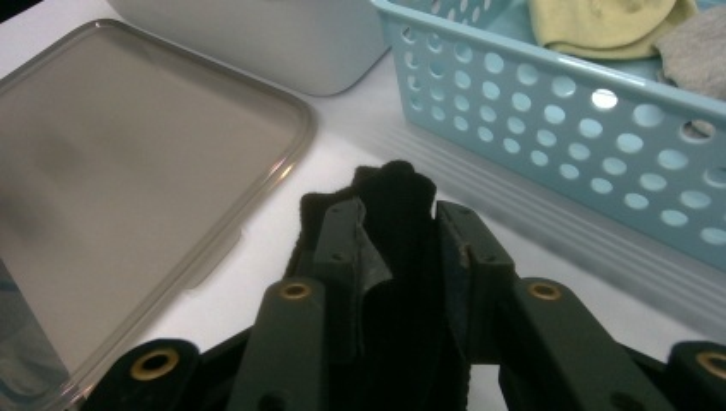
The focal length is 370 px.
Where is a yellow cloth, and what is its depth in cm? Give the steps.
Position in the image: (591, 29)
Edges: (535, 29), (670, 29)
Apparent size = 670 − 535 = 135 px
Actual size ≈ 8.1 cm
Depth = focal length × actual size ÷ apparent size = 370 × 8.1 ÷ 135 = 22.2 cm
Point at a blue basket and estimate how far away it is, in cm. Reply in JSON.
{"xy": [572, 120], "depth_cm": 15.3}
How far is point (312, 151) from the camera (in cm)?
24.1
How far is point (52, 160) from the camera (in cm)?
27.9
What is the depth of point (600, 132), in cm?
14.8
